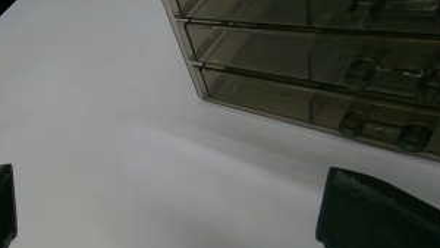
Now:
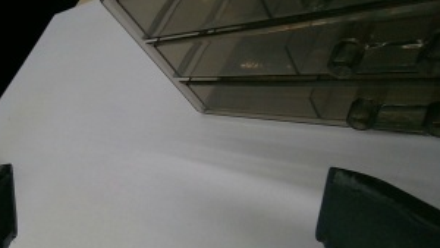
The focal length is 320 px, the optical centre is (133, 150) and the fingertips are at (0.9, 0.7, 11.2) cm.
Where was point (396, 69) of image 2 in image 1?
[397, 91]
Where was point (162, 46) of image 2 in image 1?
[190, 27]
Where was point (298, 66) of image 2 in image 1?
[312, 73]
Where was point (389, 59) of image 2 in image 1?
[394, 81]
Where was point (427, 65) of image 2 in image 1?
[423, 91]
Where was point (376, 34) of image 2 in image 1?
[386, 59]
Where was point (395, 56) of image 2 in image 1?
[399, 79]
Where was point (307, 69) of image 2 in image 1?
[318, 77]
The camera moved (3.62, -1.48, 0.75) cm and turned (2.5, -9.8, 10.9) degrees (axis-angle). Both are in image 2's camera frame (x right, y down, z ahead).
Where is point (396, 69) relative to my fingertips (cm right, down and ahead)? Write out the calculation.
In image 1: (397, 91)
Lens distortion: small
With the camera's turn undone = (397, 91) rotated by (-2.5, 9.8, -10.9) degrees = (482, 34)
Parallax in x = 482 - 396 = 86 px
Pixels from centre = 482 - 133 = 349 px
Depth = (focal length * move right - pixels from centre * move ahead) / parallax = (320 * 3.62 - 349 * 0.75) / 86 = (1158.4 - 261.75) / 86 = 896.65 / 86 = 10.4 cm
Right of the camera ≈ 8.7 cm
Down from the camera ≈ -2.7 cm
Offset = (right, down, depth) - fingertips = (8.7, -2.7, 10.4) - (0.9, 0.7, 11.2) = (7.8, -3.4, -0.8) cm
Between the fingers? no
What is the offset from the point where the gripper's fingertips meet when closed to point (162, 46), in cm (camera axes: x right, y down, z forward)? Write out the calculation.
In image 1: (190, 27)
Lens distortion: small
With the camera's turn undone = (190, 27) rotated by (-2.5, 9.8, -10.9) degrees = (223, 24)
Parallax in x = 223 - 162 = 61 px
Pixels from centre = 223 - 133 = 90 px
Depth = (focal length * move right - pixels from centre * move ahead) / parallax = (320 * 3.62 - 90 * 0.75) / 61 = (1158.4 - 67.5) / 61 = 1090.9 / 61 = 17.9 cm
Right of the camera = (x - centre x) * depth / focal length = (162 - 133) * 17.9 / 320 = 1.6 cm
Down from the camera = (y - centre y) * depth / focal length = (46 - 150) * 17.9 / 320 = -5.8 cm
Offset = (right, down, depth) - fingertips = (1.6, -5.8, 17.9) - (0.9, 0.7, 11.2) = (0.7, -6.5, 6.7) cm
Between the fingers? no
